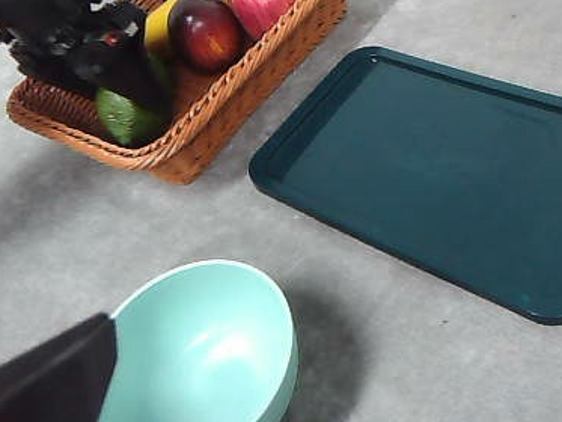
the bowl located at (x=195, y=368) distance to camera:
42.6 cm
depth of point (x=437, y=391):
37.2 cm
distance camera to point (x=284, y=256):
46.5 cm
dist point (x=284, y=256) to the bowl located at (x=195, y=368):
9.1 cm
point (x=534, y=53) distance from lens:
50.1 cm
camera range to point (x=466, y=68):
51.5 cm
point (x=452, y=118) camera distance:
48.5 cm
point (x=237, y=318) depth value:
42.2 cm
